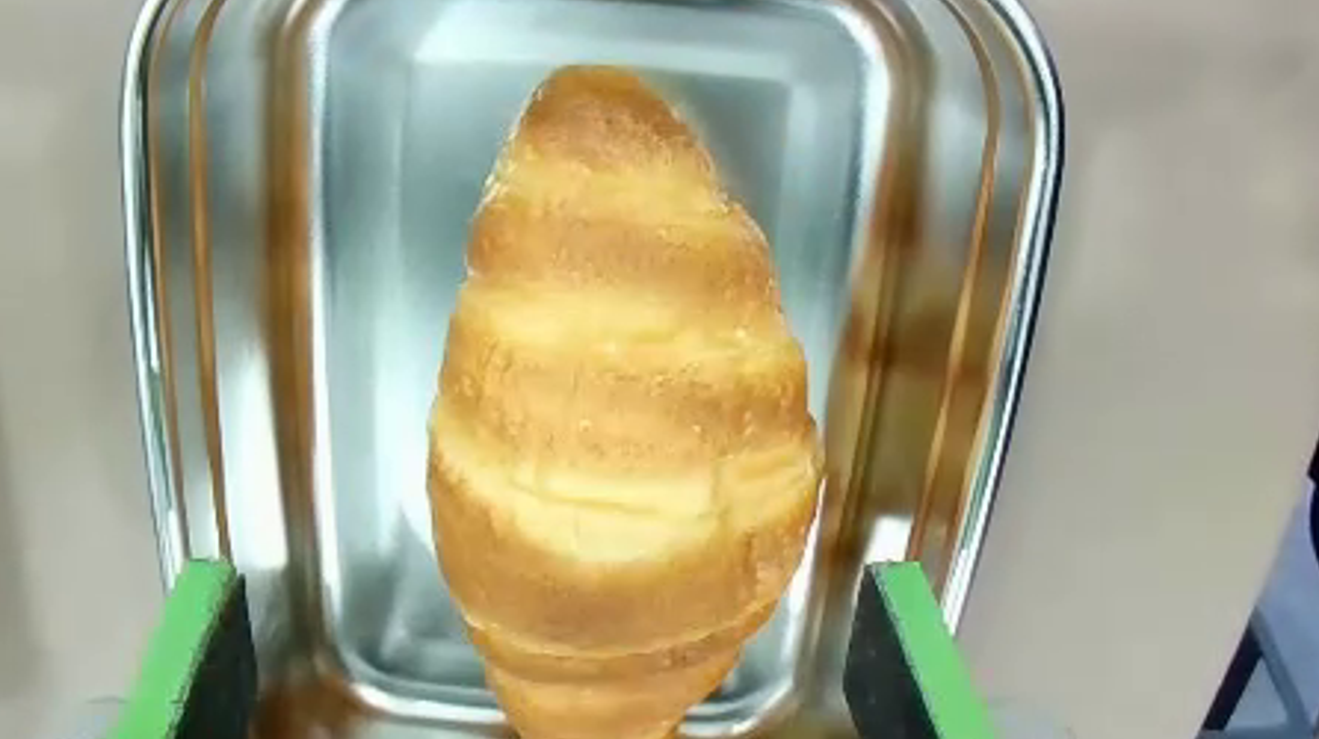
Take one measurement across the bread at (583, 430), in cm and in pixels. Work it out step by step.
True size: about 6.3 cm
Opposite edges: (430, 430), (814, 430)
Apparent size = 814 - 430 = 384 px
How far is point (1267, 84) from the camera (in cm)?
17.5
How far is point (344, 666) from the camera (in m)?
0.22
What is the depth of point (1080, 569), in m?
0.21
